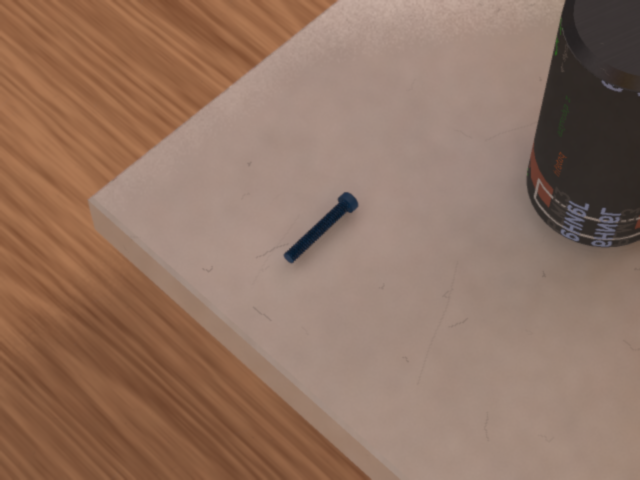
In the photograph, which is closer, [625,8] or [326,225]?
[625,8]

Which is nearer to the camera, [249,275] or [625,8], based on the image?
[625,8]

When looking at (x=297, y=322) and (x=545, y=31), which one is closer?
(x=297, y=322)

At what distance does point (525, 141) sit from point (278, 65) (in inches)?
4.89

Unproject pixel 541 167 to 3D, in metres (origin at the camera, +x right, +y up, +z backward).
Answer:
(0.096, 0.031, -0.639)

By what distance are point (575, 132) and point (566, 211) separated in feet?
0.18

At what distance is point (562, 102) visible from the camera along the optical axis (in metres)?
0.59

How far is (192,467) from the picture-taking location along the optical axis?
1286mm

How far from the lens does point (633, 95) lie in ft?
1.84

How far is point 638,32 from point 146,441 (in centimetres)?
82.4

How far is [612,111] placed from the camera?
0.57 meters

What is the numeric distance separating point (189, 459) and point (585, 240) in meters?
0.71

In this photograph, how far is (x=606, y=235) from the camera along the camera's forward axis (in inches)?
25.41

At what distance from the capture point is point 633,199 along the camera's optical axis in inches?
24.45

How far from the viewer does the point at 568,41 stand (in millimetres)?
569

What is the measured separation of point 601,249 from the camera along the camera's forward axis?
0.66 metres

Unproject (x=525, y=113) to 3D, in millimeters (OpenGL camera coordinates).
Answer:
(97, 60, -697)
